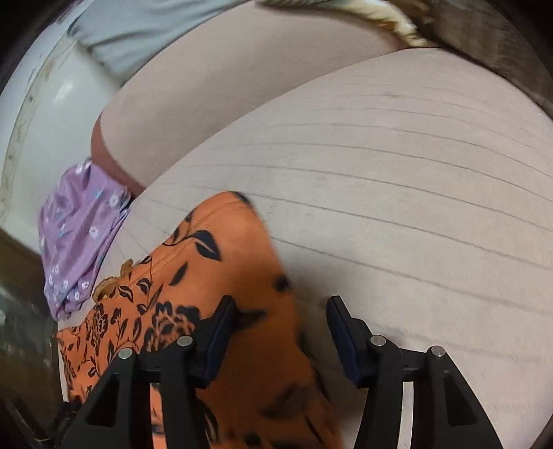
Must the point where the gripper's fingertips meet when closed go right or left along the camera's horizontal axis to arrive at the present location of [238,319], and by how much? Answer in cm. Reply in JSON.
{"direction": "left", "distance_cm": 2.3}

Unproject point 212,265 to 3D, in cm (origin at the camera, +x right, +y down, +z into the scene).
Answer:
(-4.3, 1.4, 13.0)

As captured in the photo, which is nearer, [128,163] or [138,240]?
[138,240]

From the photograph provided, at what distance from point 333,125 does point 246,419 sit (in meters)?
0.262

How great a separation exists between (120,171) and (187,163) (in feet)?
0.541

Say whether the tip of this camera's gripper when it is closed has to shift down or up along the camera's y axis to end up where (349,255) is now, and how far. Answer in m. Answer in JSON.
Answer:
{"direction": "up", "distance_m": 0.029}

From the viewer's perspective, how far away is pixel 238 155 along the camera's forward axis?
0.821ft

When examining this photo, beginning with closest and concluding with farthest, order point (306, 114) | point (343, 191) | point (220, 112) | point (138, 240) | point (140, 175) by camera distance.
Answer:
point (343, 191) < point (306, 114) < point (138, 240) < point (220, 112) < point (140, 175)

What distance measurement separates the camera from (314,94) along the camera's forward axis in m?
0.260

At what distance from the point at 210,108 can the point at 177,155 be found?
10.7 cm

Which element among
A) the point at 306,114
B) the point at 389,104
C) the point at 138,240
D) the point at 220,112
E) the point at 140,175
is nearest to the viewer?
the point at 389,104

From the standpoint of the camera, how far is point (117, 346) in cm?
13.6

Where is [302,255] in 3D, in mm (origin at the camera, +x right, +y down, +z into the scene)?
(16, 9, 154)

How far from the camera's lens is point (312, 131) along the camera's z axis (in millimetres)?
214

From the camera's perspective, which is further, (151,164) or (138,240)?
(151,164)

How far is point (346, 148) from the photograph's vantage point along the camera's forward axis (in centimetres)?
18.2

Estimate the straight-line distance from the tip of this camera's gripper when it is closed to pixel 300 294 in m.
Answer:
0.018

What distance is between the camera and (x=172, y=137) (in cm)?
31.6

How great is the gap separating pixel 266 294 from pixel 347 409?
0.289ft

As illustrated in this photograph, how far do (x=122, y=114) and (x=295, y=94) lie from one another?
32.3 centimetres

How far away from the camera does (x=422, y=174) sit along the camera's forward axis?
13.8cm

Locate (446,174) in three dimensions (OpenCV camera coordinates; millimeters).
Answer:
(135, -56, 128)

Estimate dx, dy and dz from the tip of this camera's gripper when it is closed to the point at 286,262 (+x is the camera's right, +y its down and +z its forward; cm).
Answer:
(0.4, -2.2, 2.7)

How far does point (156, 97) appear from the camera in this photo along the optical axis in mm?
261

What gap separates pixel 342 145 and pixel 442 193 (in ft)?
0.343

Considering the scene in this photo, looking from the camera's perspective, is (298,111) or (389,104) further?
(298,111)

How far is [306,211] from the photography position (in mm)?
169
